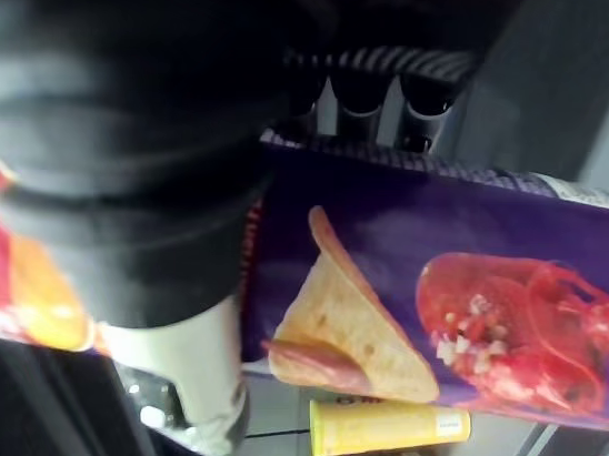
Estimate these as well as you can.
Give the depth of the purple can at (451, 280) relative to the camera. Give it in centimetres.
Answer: 8.8
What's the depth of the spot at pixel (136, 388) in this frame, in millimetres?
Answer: 69
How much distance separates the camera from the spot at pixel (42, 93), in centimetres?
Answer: 4.3
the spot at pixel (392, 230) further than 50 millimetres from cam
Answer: Yes.
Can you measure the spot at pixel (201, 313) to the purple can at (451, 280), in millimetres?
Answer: 63
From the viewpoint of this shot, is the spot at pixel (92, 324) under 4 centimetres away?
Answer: No.
